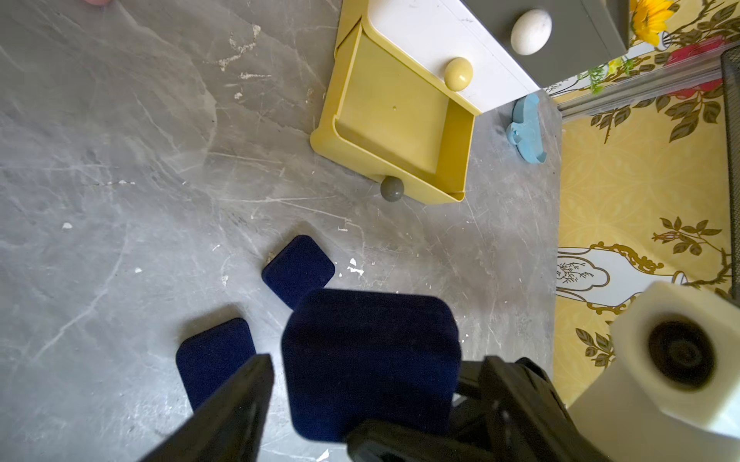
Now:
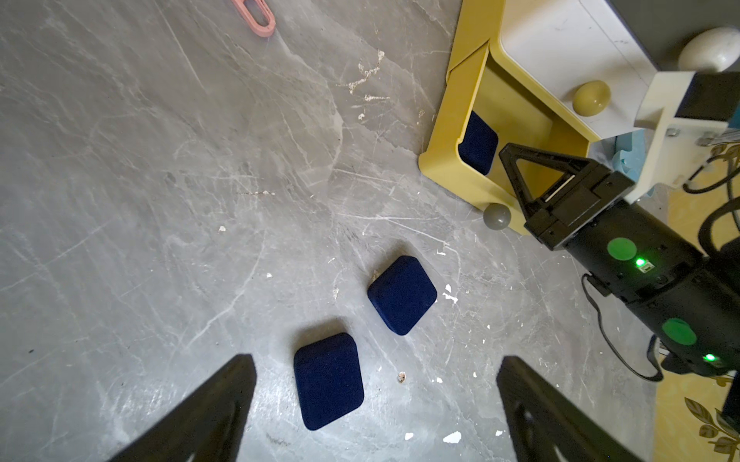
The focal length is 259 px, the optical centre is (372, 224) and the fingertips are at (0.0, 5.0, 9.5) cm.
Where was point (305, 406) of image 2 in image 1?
[192, 394]
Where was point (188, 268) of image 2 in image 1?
[23, 274]
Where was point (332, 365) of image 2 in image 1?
[220, 350]
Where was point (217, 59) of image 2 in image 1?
[32, 30]
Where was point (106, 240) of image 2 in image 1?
out of view
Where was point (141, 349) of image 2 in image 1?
out of view
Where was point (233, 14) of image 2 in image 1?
out of view
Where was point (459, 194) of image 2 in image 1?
[357, 170]
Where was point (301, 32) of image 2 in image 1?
[150, 2]
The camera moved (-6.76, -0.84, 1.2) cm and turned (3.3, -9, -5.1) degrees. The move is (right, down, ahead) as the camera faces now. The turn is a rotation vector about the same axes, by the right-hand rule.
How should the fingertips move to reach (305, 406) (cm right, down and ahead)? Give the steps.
In image 1: (192, 394)
Lens distortion: small
Without the rotation = (192, 394) rotated by (-3.3, 9, 5.1) degrees = (228, 384)
Disparity in x = 228 - 305 = -77 px
Pixels from centre = 228 - 372 = -144 px
Depth = (focal length * move right - pixels from centre * move ahead) / disparity = (259 * (-6.76) - (-144) * 1.2) / (-77) = (-1750.84 - (-172.8)) / (-77) = -1578.04 / (-77) = 20.5 cm
Right of the camera ≈ -5.3 cm
Down from the camera ≈ 13.6 cm
From the fingertips = (right, down, depth) - fingertips = (-5.3, 13.6, 20.5) - (0.0, 5.0, 9.5) = (-5.3, 8.6, 11.0) cm
If I closed now, would that point be between the fingertips? no
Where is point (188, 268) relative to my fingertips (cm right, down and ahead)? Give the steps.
In image 1: (23, 274)
Lens distortion: small
Without the rotation = (23, 274) rotated by (-3.3, 9, 5.1) degrees = (113, 255)
Disparity in x = 113 - 188 = -75 px
Pixels from centre = 113 - 372 = -259 px
Depth = (focal length * move right - pixels from centre * move ahead) / disparity = (259 * (-6.76) - (-259) * 1.2) / (-75) = (-1750.84 - (-310.8)) / (-75) = -1440.04 / (-75) = 19.2 cm
Right of the camera ≈ -13.7 cm
Down from the camera ≈ 3.1 cm
From the fingertips = (right, down, depth) - fingertips = (-13.7, 3.1, 19.2) - (0.0, 5.0, 9.5) = (-13.7, -1.9, 9.7) cm
If I closed now, would that point be between the fingertips? no
